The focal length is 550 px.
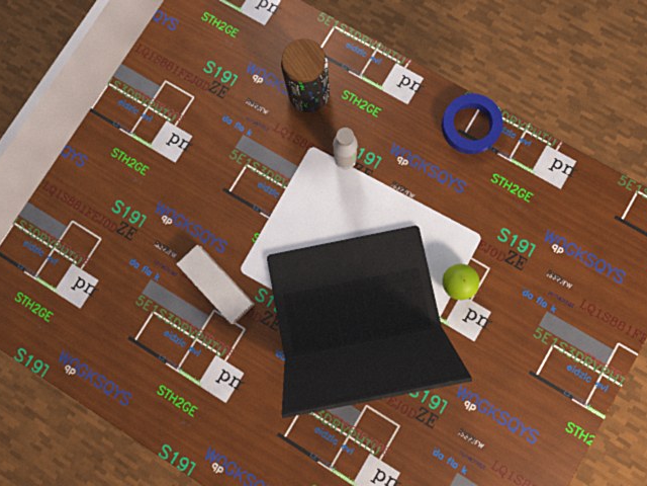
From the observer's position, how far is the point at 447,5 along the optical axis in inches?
76.67

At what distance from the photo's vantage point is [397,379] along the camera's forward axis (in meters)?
0.882

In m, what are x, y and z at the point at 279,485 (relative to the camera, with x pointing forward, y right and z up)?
(1.009, -0.081, -0.447)

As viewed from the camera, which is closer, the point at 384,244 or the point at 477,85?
the point at 384,244

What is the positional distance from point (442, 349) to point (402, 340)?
84mm

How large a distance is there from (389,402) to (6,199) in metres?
0.824

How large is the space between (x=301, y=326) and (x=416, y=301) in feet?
0.725

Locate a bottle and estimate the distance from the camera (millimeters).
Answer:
[345,149], 976 millimeters

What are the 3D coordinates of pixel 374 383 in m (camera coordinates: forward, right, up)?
(0.884, 0.082, -0.226)

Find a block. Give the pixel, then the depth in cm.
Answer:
(215, 284), 103.3 cm

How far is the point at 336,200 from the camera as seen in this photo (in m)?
1.079

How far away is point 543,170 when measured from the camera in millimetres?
1071

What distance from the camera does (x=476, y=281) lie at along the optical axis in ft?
3.255

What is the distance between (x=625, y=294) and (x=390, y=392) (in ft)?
1.694

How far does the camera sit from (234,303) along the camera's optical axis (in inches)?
40.42

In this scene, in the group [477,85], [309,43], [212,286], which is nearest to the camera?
[309,43]

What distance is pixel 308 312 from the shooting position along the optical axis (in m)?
1.037

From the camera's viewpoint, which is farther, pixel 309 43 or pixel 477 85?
pixel 477 85

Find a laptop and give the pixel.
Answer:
[360, 322]

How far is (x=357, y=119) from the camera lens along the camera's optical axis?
1.101 meters
